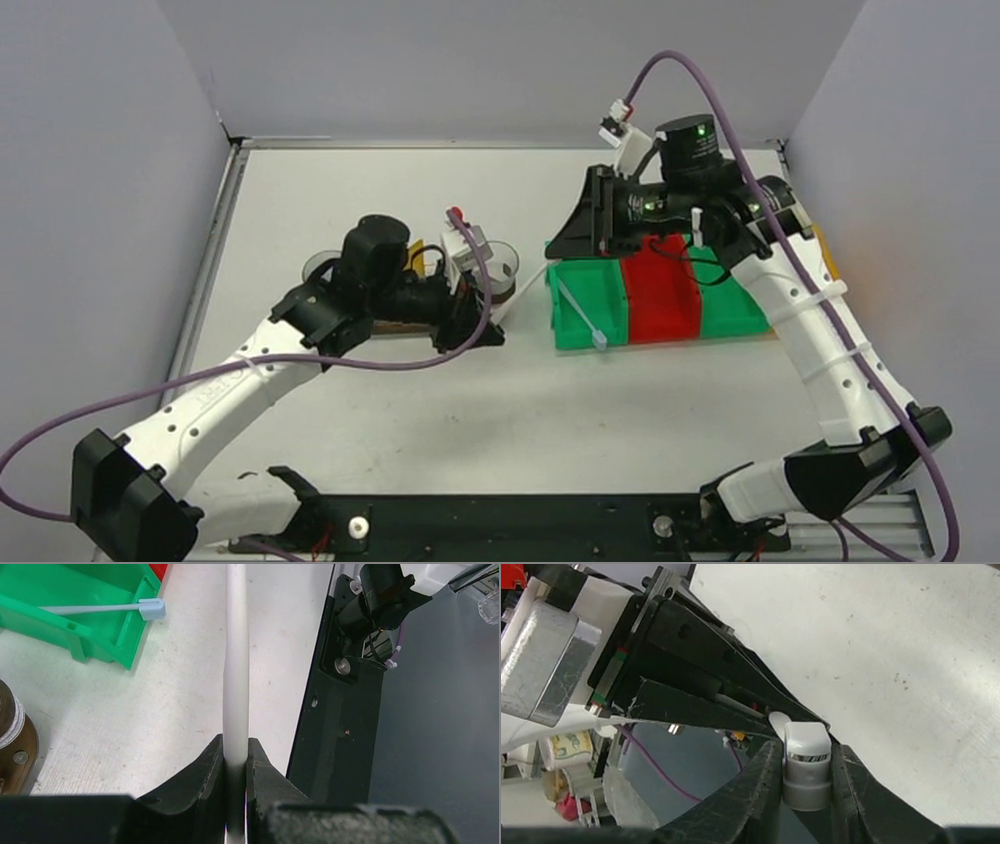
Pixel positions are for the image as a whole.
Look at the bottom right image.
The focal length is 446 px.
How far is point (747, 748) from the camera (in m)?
0.70
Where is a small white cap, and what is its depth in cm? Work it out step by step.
Position in the image: (807, 771)
Opposite edges: (798, 722), (814, 810)
Apparent size = sqrt((814 - 798)**2 + (810 - 722)**2) = 89 px
True size ~ 2.7 cm
Depth = focal length * true size / apparent size = 446 * 2.7 / 89 = 13.5 cm
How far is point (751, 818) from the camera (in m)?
0.08
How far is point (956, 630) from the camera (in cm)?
45.3
